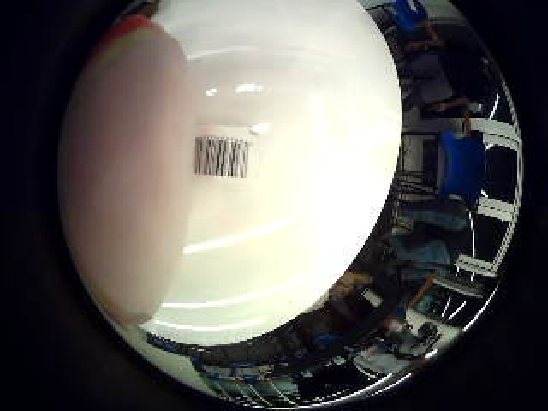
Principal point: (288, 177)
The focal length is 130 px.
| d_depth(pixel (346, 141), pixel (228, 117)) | 1.4 inches |
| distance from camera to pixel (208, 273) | 2.6 inches |
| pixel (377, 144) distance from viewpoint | 4.7 inches |
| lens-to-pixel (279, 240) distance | 3.4 inches |
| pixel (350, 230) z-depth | 4.6 inches |
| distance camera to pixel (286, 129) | 3.1 inches |
